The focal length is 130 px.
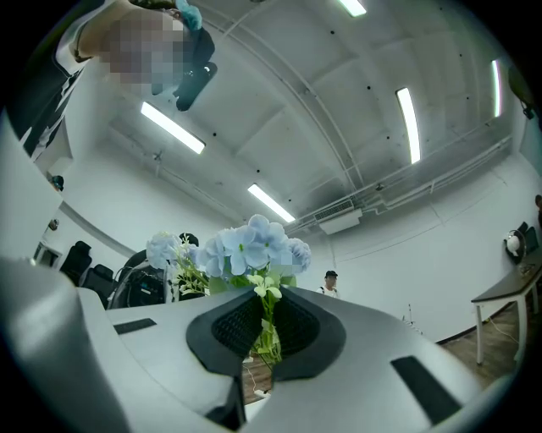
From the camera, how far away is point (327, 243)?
3187 millimetres

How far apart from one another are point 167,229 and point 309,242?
3490 millimetres

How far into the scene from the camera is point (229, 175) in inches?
98.29

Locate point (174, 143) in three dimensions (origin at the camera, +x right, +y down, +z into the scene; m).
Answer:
(-1.814, -1.425, 1.869)

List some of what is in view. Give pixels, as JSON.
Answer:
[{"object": "green stems", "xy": [267, 330]}]

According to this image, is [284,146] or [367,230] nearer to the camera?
[284,146]

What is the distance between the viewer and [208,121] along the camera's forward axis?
5.732 ft

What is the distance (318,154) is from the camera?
215.2 cm

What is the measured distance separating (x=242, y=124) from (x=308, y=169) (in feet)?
4.873

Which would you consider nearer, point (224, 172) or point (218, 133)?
point (218, 133)

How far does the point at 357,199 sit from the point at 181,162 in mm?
3867

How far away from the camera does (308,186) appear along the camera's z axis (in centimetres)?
273.6

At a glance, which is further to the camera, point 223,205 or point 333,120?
point 223,205

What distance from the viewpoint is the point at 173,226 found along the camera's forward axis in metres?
2.170

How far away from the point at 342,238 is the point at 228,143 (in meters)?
3.310

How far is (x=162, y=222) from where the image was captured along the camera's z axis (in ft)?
6.627

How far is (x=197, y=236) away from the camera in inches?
97.87

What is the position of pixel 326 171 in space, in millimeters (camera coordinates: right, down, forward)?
(1139, -975, 2415)
